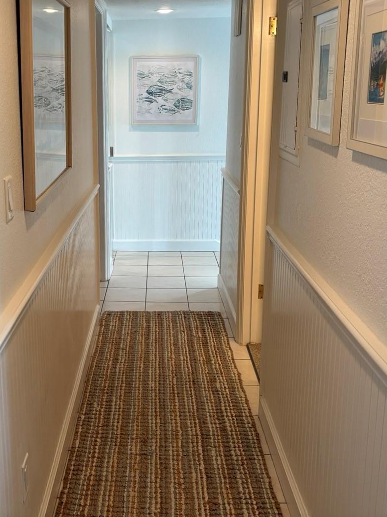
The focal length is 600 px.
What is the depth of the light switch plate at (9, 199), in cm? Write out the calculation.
Edges: (7, 176), (10, 222)
Real size ≈ 12.5 cm
Apparent size = √((10 - 7)² + (222 - 176)²) = 46 px
Distance from the camera = focal length × real size / apparent size = 600 × 12.5 / 46 = 163.0 cm
